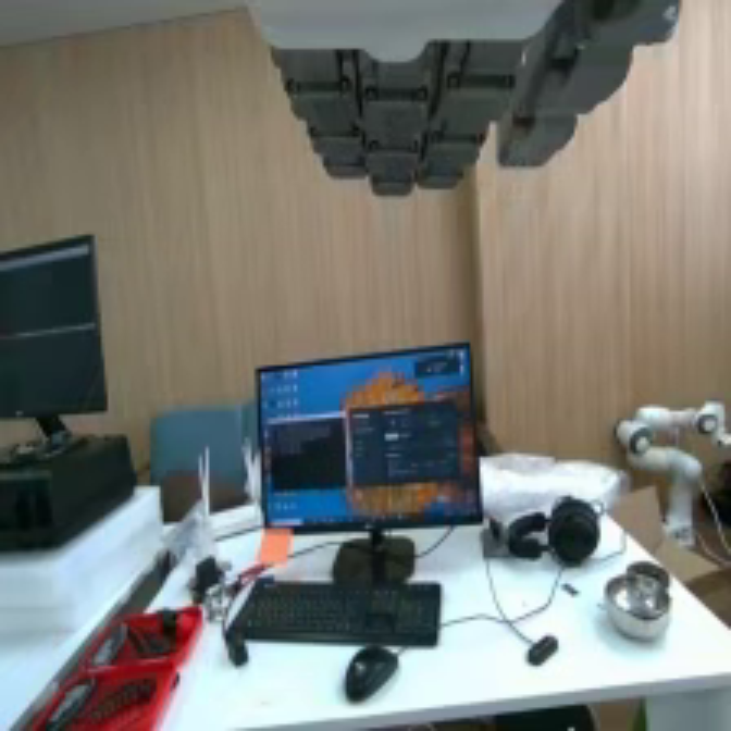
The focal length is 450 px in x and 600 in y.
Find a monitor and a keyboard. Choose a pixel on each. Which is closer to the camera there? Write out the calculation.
Monitor: at (50, 363), depth: about 110.4 cm
Keyboard: at (399, 615), depth: about 90.3 cm
Comparison: 90.3 < 110.4
Closer to the camera: keyboard
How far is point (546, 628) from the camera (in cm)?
84.0
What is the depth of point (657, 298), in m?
2.55
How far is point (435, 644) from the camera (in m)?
0.84
